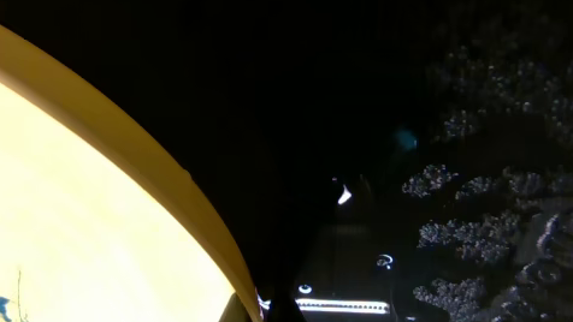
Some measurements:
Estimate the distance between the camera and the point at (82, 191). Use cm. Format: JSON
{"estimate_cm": 8.8}
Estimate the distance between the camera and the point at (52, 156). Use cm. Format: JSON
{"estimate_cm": 8.3}
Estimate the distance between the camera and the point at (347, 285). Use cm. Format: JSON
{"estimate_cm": 10.2}
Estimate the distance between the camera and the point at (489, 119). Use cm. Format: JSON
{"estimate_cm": 7.3}
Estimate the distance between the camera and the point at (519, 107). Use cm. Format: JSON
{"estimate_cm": 7.2}
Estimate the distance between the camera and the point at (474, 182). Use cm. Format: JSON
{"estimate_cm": 8.1}
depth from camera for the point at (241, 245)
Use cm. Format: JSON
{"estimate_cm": 9.3}
